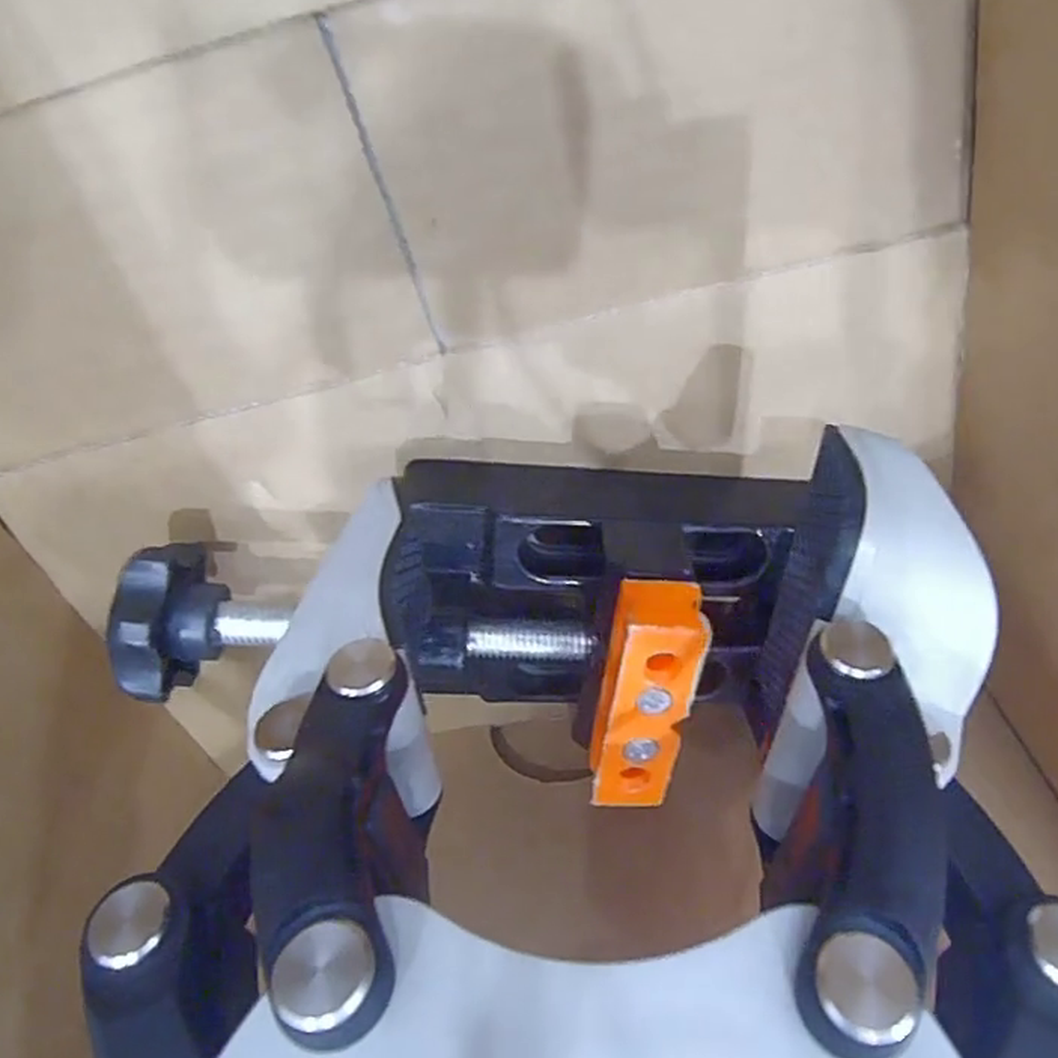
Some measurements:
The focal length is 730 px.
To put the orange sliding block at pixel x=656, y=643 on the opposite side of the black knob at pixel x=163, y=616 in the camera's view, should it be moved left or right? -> left
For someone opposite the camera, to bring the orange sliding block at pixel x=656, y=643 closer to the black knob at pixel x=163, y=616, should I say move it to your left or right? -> right
